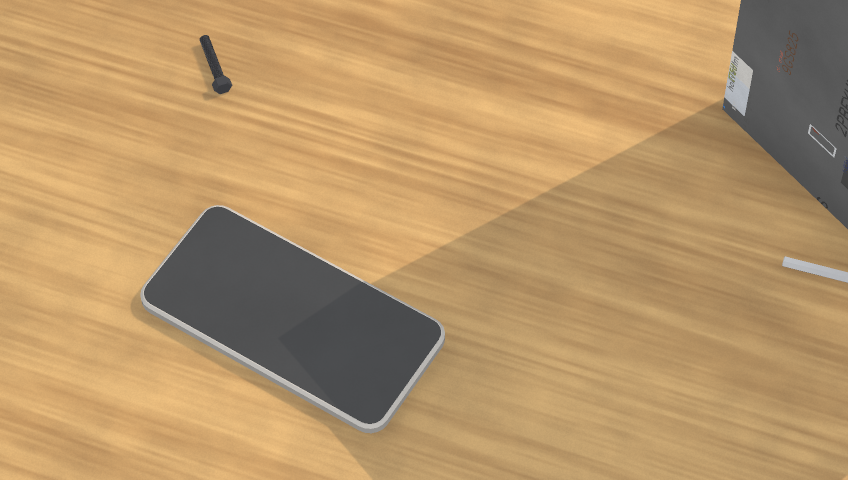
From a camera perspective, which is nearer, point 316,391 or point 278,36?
point 316,391

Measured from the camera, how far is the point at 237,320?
3.884 ft

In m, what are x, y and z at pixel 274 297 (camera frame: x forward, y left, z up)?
(1.191, 0.079, -0.030)

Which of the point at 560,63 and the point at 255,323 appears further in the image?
the point at 560,63

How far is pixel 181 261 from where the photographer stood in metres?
1.203

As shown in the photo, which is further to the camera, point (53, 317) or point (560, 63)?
point (560, 63)

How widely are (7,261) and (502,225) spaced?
10.50 inches

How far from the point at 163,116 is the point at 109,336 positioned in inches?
5.59

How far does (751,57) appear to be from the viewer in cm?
120.0

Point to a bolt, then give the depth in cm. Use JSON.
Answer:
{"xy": [215, 67], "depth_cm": 127.1}

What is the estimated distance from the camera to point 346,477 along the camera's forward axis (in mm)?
1144

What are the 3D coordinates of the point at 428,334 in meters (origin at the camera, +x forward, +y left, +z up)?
(1.178, -0.002, -0.049)

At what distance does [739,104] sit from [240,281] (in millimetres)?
290

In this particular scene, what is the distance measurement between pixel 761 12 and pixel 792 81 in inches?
1.62

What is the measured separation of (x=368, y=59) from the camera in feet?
4.206

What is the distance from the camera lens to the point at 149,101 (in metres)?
1.269

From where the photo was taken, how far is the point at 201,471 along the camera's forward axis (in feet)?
3.764

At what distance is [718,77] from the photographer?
1.272 metres
